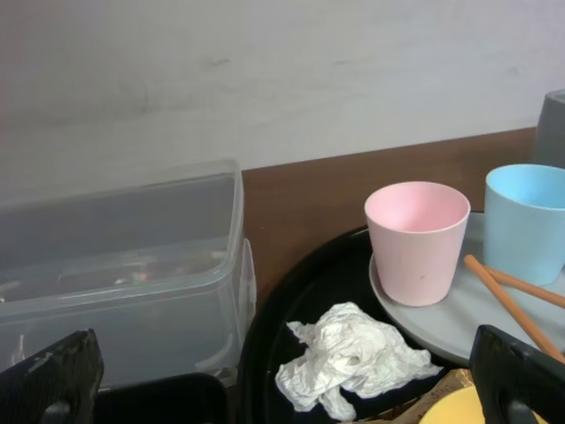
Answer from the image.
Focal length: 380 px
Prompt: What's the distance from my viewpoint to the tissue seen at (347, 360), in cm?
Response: 23.9

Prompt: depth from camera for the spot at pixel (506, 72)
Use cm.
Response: 58.6

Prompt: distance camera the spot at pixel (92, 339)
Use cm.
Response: 9.4

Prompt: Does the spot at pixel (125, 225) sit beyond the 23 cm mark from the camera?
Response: Yes.

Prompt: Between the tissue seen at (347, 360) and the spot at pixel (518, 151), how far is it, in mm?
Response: 478

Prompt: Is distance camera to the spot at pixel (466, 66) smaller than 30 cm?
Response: No.

